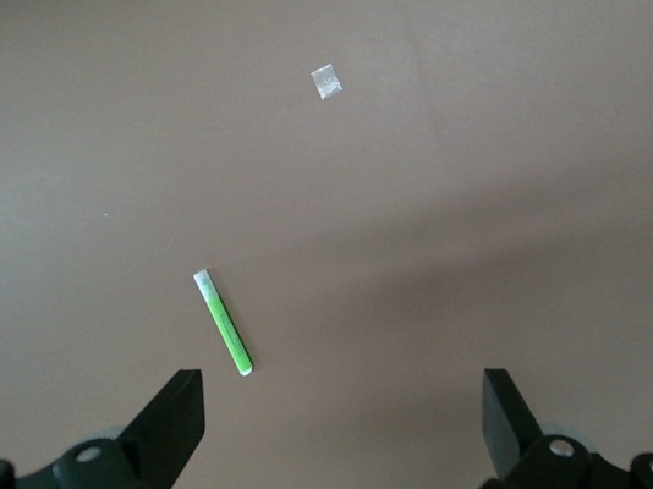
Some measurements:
<question>The pen at (224, 323) is on the left or the right of the end effector?
A) left B) right</question>
<answer>A)</answer>
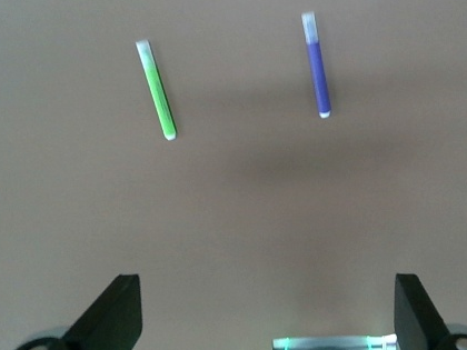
<question>The purple pen at (318, 66) is on the left or the right of the end effector?
A) left B) right</question>
<answer>B)</answer>
